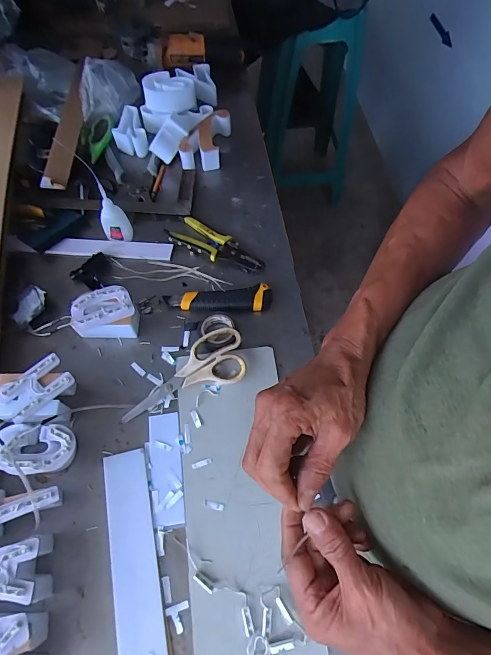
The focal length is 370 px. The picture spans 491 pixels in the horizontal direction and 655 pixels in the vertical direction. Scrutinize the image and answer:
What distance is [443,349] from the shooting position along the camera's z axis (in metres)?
0.268

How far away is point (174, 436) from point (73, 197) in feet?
1.526

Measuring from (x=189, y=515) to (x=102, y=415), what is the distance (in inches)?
6.80

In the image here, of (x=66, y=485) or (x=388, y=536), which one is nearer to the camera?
(x=388, y=536)

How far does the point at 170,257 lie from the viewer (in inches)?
24.05

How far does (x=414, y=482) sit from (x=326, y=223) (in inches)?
56.96

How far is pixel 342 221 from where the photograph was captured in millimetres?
1598

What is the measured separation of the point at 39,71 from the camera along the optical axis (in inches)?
28.46

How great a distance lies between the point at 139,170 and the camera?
0.695m

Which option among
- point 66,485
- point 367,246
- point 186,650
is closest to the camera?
point 186,650

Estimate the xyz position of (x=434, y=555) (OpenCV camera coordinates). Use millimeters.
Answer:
(126, 152, 250)

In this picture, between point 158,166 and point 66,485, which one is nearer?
point 66,485

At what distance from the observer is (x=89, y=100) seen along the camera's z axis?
69.5 centimetres

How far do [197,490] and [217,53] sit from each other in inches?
32.61

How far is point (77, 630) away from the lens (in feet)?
1.313

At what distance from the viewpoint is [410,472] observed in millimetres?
259

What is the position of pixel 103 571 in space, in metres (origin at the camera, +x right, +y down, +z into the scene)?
(-0.160, 0.276, 0.422)

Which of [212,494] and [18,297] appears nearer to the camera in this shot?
[212,494]

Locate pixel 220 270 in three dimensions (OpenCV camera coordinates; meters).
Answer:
(-0.041, -0.092, 0.606)

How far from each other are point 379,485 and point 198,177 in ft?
1.974

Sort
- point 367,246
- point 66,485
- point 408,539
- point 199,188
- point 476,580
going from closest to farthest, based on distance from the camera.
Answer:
1. point 476,580
2. point 408,539
3. point 66,485
4. point 199,188
5. point 367,246

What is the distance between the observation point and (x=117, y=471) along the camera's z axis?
1.513 feet

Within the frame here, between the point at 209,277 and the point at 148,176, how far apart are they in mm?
247
